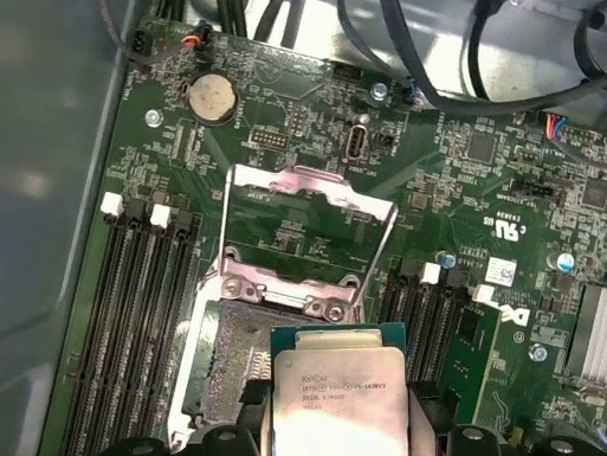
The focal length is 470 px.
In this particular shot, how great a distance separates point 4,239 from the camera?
0.503ft

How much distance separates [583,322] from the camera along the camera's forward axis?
0.683 ft

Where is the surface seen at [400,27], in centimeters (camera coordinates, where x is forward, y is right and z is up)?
(15.6, 3.3, 6.8)

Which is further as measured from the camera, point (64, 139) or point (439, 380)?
point (439, 380)

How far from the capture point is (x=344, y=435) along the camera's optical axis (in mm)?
151

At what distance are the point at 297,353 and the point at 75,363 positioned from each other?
11.5 cm

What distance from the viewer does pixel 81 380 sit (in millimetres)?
209

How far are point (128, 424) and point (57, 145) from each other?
0.408 ft

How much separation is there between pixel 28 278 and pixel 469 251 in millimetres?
180

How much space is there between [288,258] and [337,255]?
2.2 centimetres

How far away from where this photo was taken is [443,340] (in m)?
0.208

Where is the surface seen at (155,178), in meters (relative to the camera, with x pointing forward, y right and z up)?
(0.208, -0.065, 0.022)

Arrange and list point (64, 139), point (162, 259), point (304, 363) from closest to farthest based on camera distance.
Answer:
point (304, 363)
point (64, 139)
point (162, 259)

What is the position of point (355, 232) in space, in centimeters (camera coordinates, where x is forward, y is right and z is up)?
(21.1, 2.3, -0.2)

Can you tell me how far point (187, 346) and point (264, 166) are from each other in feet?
0.284

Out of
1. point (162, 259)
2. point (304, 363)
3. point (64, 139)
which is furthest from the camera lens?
point (162, 259)

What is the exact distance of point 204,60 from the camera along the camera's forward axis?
206mm

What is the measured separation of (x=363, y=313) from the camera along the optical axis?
212 mm

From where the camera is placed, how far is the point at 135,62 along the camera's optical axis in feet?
0.674

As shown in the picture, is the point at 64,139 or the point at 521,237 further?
the point at 521,237

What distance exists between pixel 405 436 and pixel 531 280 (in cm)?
10.4

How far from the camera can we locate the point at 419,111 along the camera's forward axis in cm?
20.9

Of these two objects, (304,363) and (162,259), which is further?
(162,259)
